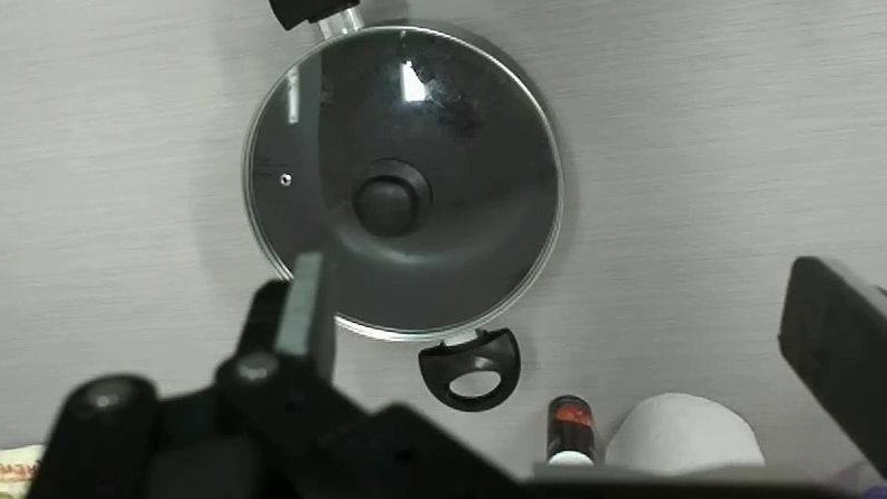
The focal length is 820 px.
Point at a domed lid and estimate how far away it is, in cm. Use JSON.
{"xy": [419, 132], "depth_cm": 62.1}
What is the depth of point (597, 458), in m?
0.77
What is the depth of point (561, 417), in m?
0.75
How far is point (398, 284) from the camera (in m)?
0.67
